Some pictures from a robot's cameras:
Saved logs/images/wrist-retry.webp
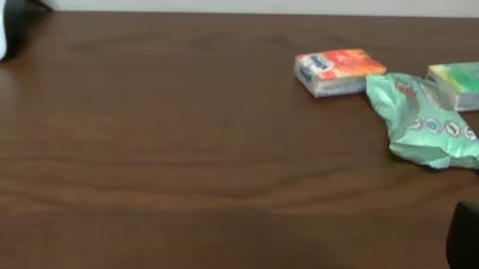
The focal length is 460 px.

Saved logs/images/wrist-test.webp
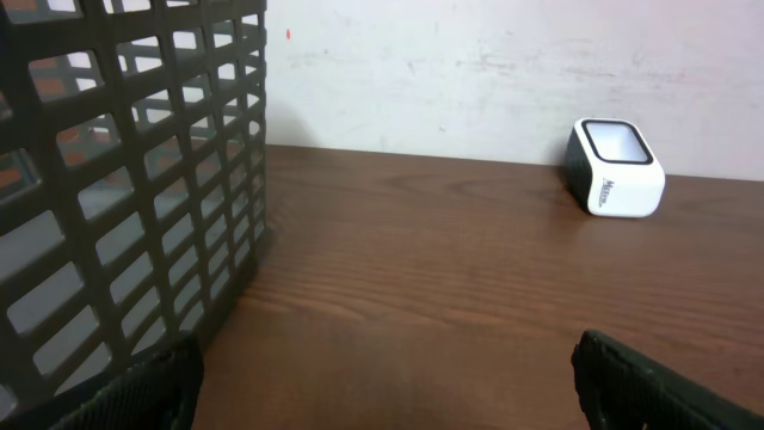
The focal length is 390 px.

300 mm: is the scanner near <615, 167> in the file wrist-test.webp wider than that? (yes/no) no
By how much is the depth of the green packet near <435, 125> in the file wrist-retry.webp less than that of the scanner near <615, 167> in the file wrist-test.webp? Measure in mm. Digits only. 88
